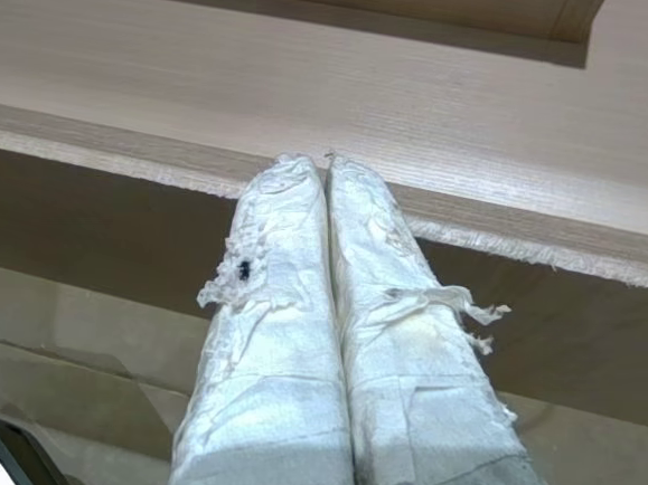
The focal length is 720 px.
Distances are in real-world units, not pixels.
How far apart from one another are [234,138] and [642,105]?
0.23 m

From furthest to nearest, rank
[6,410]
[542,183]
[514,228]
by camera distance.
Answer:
[6,410], [542,183], [514,228]

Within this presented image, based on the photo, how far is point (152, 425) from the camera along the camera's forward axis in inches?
24.39

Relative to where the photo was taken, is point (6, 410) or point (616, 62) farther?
point (6, 410)

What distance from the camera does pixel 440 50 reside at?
43.4 centimetres

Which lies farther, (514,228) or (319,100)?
(319,100)

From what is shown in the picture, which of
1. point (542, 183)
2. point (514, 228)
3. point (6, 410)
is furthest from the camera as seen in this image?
point (6, 410)

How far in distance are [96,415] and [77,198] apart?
0.46 m

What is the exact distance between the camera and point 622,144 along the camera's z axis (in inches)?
16.28

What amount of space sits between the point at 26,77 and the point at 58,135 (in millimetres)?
284

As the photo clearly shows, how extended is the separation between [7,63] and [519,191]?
0.32 metres

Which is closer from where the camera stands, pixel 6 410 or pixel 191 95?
pixel 191 95

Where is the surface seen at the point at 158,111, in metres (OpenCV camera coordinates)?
(-0.101, -0.080, 0.429)

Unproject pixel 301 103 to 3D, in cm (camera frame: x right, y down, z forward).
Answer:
(-1.5, -8.3, 42.8)

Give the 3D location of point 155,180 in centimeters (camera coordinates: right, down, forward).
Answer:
(-4.4, -1.6, 18.4)

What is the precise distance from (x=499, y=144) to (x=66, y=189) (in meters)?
0.28

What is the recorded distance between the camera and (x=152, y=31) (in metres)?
0.44

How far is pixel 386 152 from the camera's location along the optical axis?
41.8 cm

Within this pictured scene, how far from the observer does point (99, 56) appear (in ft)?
1.45

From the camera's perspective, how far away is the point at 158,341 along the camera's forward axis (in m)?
0.64

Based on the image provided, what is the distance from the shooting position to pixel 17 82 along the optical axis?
437 mm

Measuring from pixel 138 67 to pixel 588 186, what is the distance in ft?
0.89

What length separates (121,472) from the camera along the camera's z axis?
607 millimetres
